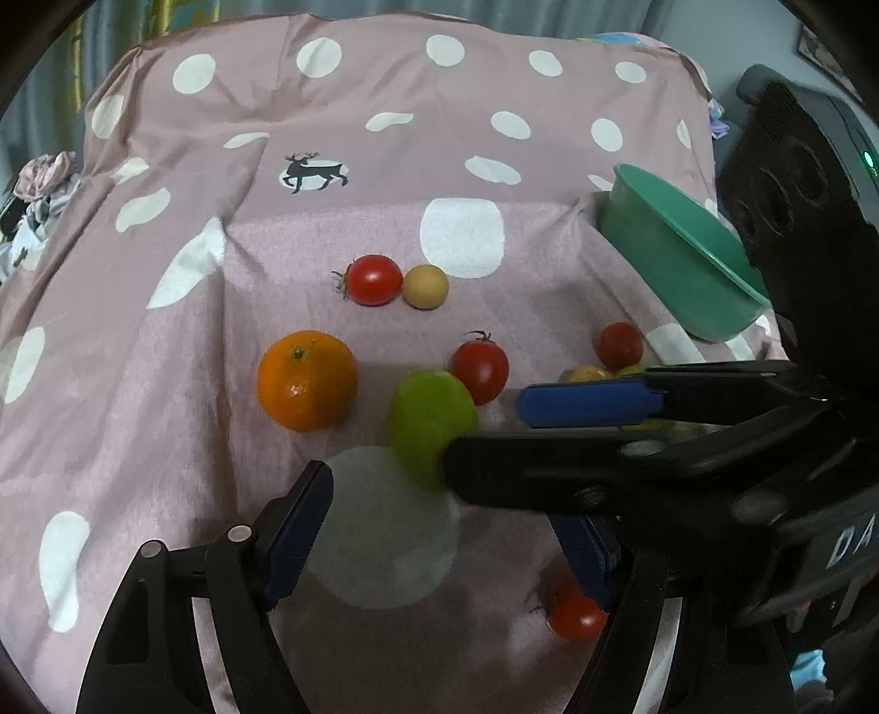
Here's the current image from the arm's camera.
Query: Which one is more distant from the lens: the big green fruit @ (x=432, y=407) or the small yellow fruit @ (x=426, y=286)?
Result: The small yellow fruit is the farther one.
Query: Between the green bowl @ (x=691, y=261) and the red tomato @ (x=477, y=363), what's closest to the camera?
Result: It's the red tomato.
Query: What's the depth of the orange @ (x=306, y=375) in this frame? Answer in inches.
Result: Maybe 4.8 inches.
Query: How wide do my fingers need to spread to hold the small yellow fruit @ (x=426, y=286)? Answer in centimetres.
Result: 2.5 centimetres
